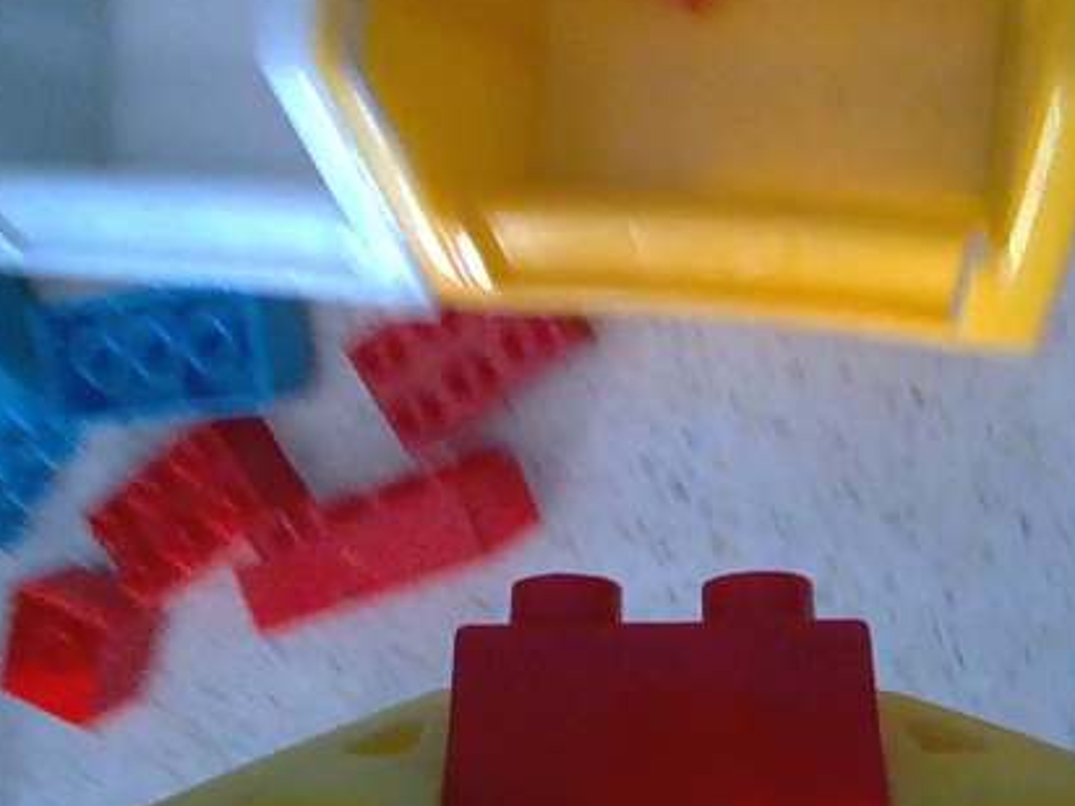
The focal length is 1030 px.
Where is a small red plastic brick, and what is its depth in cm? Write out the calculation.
Location: (79, 637)
Endpoints: (61, 718), (96, 570)
Apparent size = √((96 − 61)² + (718 − 570)²) = 152 px
True size ≈ 3.8 cm
Distance from the camera = focal length × true size / apparent size = 1030 × 3.8 / 152 = 25.8 cm
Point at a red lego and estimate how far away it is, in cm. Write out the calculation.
Location: (664, 794)
Endpoints: (444, 778), (885, 778)
Apparent size = 885 − 444 = 441 px
True size ≈ 3.1 cm
Distance from the camera = focal length × true size / apparent size = 1030 × 3.1 / 441 = 7.2 cm
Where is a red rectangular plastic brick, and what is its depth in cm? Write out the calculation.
Location: (223, 481)
Endpoints: (113, 556), (281, 446)
Apparent size = √((281 − 113)² + (556 − 446)²) = 201 px
True size ≈ 5.1 cm
Distance from the camera = focal length × true size / apparent size = 1030 × 5.1 / 201 = 26.1 cm
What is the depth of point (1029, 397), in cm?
21.6
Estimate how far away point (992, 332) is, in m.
0.18
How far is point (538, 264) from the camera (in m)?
0.20
